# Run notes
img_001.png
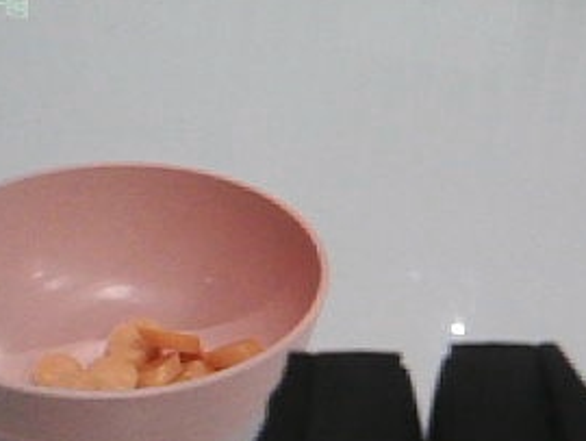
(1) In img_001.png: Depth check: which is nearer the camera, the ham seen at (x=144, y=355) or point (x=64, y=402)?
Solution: Point (x=64, y=402)
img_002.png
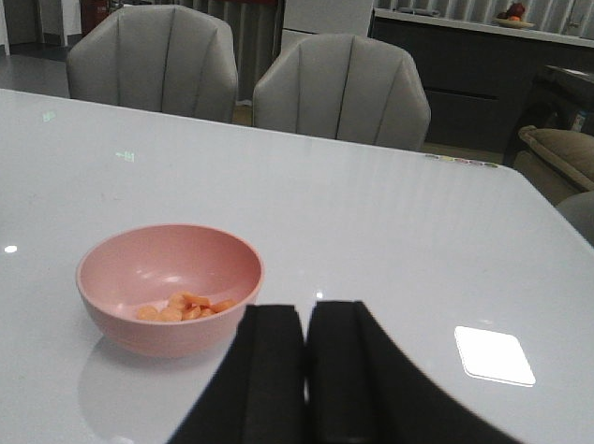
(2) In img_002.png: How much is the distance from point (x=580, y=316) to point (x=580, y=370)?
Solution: Roughly 89 millimetres
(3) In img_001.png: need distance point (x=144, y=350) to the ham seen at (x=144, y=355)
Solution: Roughly 2 millimetres
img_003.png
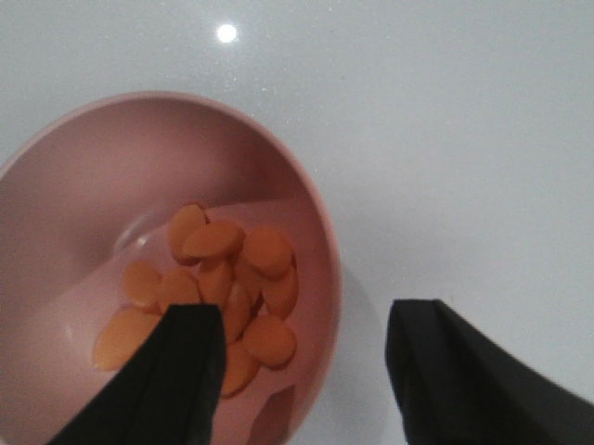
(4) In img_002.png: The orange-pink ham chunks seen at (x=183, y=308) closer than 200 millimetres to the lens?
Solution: No
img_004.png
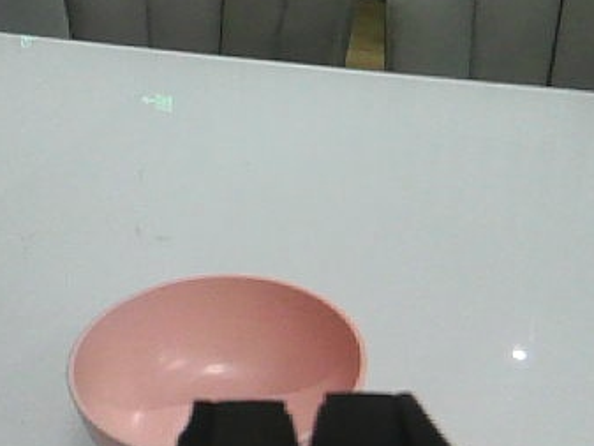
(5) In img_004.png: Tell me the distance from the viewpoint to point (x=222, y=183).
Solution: Roughly 677 millimetres
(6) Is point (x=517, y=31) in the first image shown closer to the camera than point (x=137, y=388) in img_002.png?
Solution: No
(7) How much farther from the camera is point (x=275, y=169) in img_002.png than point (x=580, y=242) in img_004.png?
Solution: 123 millimetres
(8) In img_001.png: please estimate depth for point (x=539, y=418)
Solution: Roughly 99 millimetres
